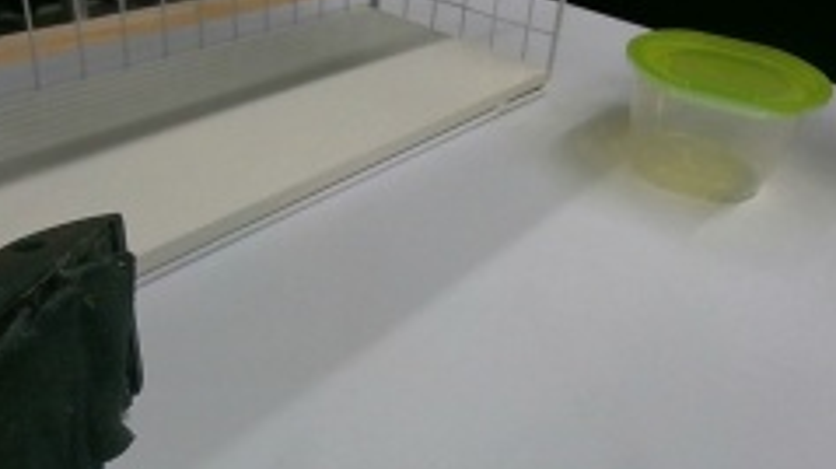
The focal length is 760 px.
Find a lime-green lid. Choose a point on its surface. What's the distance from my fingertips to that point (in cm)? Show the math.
Where the fingertips would meet: at (506, 264), depth ≈ 11.2 cm
Lime-green lid: at (711, 68), depth ≈ 38.9 cm
Ahead = object depth - fingertip depth = 38.9 - 11.2 = 27.7 cm
Right of the fingertips ≈ 13.2 cm
Down from the fingertips ≈ -8.4 cm
Distance = √(ahead² + right² + down²) = √(27.7² + 13.2² + (-8.4)²) = 31.8 cm
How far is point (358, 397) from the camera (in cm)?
24.9
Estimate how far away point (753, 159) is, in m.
0.377
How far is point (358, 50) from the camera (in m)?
0.479
